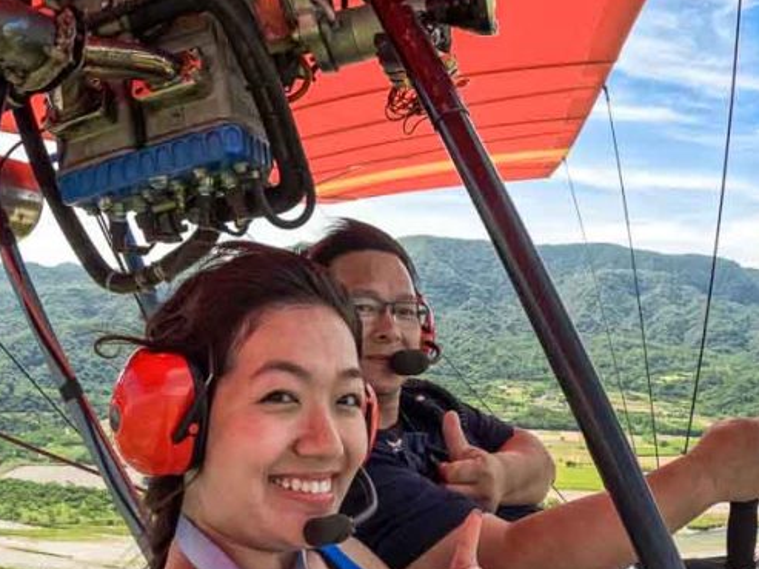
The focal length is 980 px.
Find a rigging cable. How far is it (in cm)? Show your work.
Pixel: (636, 279)
Edges: (604, 83), (661, 465)
Span in pixels = √((661 − 604)² + (465 − 83)²) = 386 px
True span ≈ 85.2 cm
Distance = focal length × true span ÷ span in pixels = 980 × 85.2 ÷ 386 = 216.3 cm
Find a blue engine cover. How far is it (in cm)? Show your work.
Pixel: (167, 163)
Edges: (60, 188), (265, 140)
Span in pixels = √((265 − 60)² + (188 − 140)²) = 211 px
True span ≈ 24.0 cm
Distance = focal length × true span ÷ span in pixels = 980 × 24.0 ÷ 211 = 111.5 cm
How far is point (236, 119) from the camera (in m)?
1.091
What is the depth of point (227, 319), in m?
0.934
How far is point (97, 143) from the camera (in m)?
1.149
